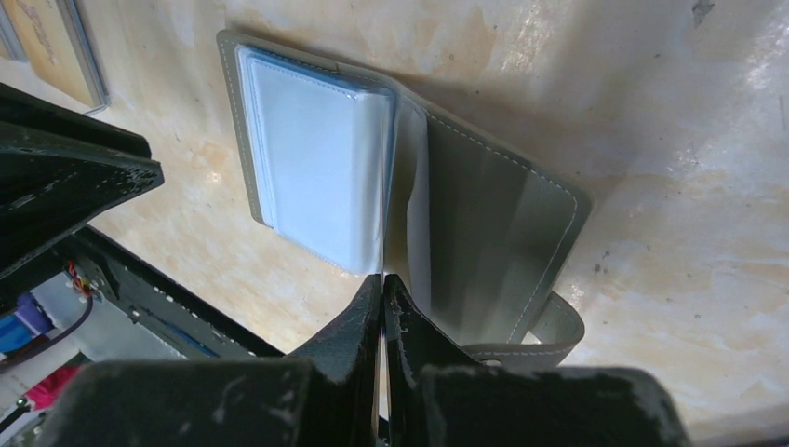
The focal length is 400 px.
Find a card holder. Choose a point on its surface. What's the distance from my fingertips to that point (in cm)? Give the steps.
Where the fingertips would meet: pixel (384, 282), depth ≈ 14.9 cm
Card holder: pixel (469, 219), depth ≈ 14.5 cm
Forward = object depth - fingertip depth = 14.5 - 14.9 = -0.4 cm
Right of the fingertips ≈ 3.1 cm
Down from the fingertips ≈ -2.3 cm
Total distance = √(forward² + right² + down²) = √((-0.4)² + 3.1² + (-2.3)²) = 3.9 cm
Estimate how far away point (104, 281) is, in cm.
45.5
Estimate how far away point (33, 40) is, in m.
0.229
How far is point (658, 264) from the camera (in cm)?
13.3
